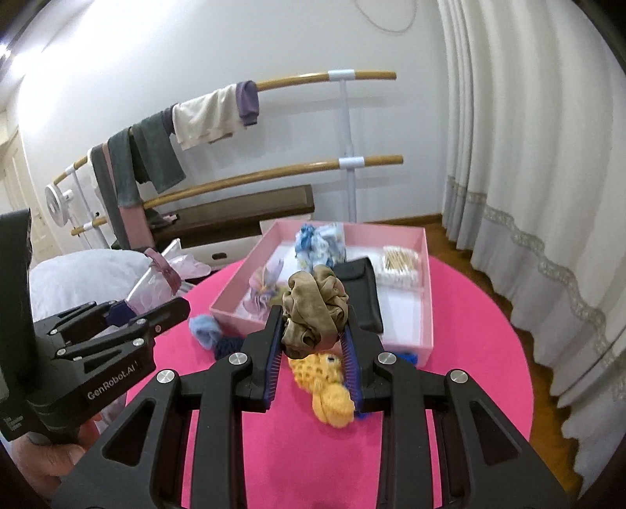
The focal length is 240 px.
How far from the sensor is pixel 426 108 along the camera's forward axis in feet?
4.297

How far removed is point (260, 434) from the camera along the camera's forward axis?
206 millimetres

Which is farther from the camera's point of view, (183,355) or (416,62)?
(416,62)

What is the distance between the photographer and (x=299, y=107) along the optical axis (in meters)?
1.300

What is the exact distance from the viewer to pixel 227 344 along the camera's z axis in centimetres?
28.2

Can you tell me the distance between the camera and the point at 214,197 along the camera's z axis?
1.594 metres

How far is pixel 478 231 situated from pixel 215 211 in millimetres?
1695

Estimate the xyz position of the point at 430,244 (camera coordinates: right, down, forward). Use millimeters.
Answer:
(890, -63, 1628)

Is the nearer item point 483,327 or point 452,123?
point 483,327

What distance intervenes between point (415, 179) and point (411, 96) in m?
0.637

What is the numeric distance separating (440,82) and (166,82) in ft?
5.964

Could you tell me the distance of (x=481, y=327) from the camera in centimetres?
26.7

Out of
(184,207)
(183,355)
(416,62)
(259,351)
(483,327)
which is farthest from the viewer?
(184,207)

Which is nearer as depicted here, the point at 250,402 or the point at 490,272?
the point at 250,402

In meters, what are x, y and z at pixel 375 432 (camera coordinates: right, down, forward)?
(0.068, 0.188, 0.194)

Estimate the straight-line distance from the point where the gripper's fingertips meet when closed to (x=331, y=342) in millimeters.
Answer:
30

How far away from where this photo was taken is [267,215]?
1.335 m

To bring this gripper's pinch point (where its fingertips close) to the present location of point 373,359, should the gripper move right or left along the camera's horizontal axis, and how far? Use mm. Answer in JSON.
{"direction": "right", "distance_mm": 21}

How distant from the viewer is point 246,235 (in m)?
1.417

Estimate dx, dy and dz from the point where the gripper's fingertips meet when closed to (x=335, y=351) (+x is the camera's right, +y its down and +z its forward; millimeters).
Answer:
(28, 74, 124)

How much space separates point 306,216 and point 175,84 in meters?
1.220

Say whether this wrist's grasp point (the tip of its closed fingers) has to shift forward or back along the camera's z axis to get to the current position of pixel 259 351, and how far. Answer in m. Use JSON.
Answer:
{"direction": "back", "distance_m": 0.045}

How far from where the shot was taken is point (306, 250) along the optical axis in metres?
0.383

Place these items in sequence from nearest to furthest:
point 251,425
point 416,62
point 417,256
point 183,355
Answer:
point 251,425
point 183,355
point 417,256
point 416,62

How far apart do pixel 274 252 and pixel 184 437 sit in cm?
42.7

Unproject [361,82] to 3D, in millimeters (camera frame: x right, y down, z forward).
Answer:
(321, -1057, 1210)

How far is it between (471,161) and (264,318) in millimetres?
1415
